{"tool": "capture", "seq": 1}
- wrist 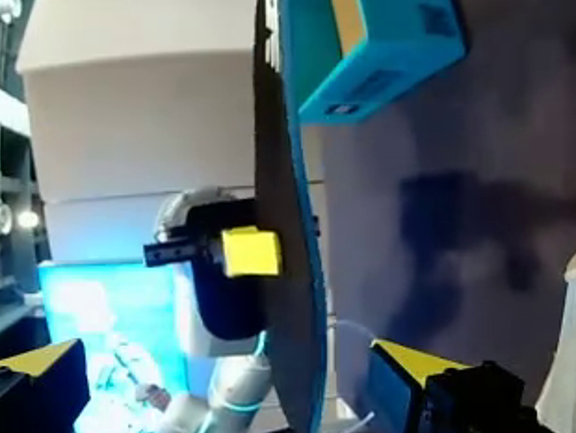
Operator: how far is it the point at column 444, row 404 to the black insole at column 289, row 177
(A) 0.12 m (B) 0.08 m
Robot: A
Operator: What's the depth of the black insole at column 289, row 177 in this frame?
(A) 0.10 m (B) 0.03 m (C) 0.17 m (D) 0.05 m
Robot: C
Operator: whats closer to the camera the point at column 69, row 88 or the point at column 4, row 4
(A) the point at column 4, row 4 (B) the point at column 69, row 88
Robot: B
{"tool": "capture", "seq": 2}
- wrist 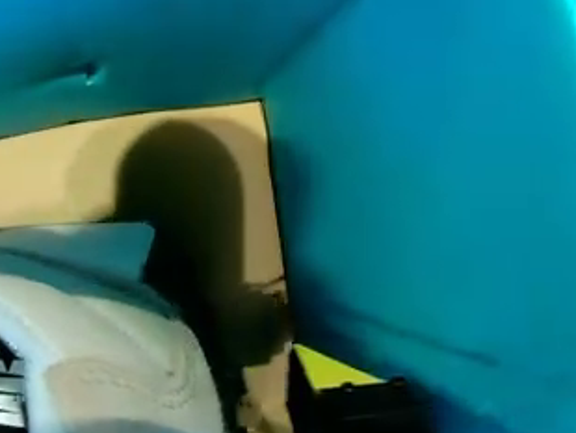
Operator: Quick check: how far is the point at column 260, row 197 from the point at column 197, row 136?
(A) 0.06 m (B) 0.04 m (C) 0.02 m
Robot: B
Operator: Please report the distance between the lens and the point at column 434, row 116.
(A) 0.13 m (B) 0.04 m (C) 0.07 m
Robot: C
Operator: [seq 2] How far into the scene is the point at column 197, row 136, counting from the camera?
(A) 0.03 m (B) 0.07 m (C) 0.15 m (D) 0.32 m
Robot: C
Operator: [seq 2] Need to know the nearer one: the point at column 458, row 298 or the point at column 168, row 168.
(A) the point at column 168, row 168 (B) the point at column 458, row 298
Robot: B
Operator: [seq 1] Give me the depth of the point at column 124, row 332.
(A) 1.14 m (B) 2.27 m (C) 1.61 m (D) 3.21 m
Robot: C
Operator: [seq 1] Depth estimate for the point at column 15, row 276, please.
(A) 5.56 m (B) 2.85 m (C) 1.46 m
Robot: A
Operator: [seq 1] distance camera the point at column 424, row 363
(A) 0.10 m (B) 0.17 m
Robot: A
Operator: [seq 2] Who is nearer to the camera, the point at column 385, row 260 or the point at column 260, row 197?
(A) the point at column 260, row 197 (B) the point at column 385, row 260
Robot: B
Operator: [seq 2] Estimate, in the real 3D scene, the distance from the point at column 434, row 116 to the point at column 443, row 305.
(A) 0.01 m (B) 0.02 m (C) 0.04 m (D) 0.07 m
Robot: C
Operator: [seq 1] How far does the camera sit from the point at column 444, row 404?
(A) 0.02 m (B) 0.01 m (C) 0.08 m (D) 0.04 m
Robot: C
